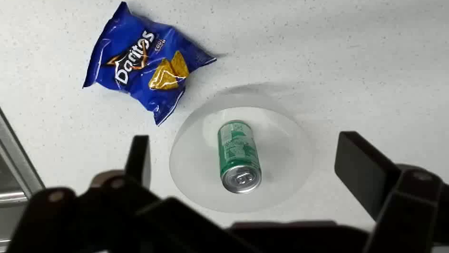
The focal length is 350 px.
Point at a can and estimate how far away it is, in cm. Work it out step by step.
Location: (239, 147)
Edges: (237, 120), (241, 193)
Apparent span = √((241 - 237)² + (193 - 120)²) = 73 px
True span ≈ 11.2 cm
Distance from the camera = focal length · true span / apparent span = 350 · 11.2 / 73 = 53.7 cm
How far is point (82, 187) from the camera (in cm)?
64.5
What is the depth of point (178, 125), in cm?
56.0
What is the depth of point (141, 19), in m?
0.446
